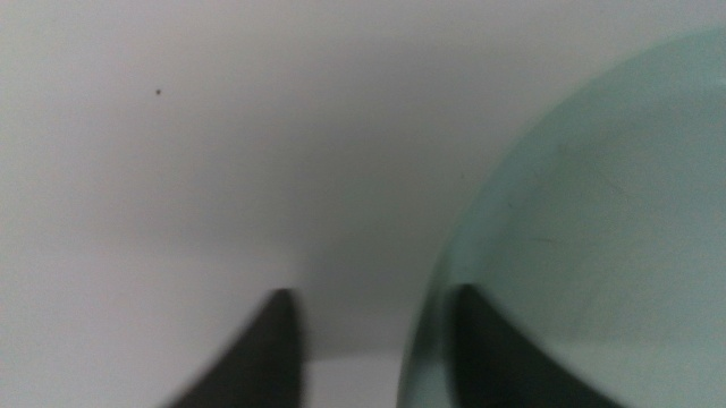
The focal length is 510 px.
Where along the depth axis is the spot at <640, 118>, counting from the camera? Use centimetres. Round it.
Approximately 13 cm.
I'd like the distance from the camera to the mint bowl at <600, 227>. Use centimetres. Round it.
Approximately 13 cm.
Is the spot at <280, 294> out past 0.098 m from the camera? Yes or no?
Yes.
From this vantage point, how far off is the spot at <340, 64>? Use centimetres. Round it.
Approximately 14 cm.
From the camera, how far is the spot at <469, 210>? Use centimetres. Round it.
Approximately 13 cm.
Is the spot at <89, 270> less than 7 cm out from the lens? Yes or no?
No.
